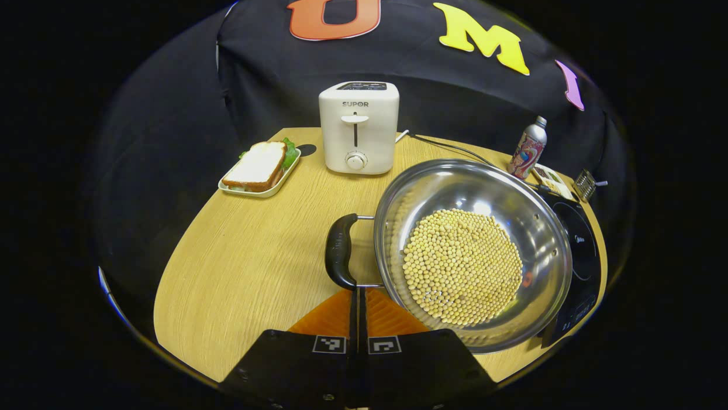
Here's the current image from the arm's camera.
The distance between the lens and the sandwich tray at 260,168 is 27.1 cm.
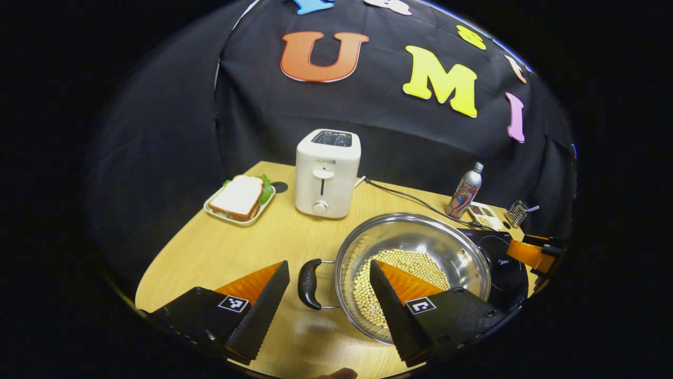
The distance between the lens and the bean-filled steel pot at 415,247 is 27.2 cm.
